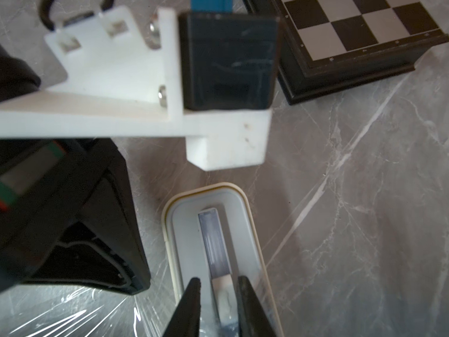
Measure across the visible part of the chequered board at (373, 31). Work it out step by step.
Real size: about 14.3 cm
Opposite edges: (292, 31), (429, 31)
Size in pixels = 429 - 292 = 137 px
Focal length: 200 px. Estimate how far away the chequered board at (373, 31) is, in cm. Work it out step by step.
Depth = focal length * real size / size in pixels = 200 * 14.3 / 137 = 20.9 cm
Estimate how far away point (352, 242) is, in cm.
17.9
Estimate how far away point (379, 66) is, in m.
0.211
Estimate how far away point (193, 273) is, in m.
0.117
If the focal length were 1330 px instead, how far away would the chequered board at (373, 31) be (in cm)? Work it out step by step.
Depth = focal length * real size / size in pixels = 1330 * 14.3 / 137 = 138.8 cm
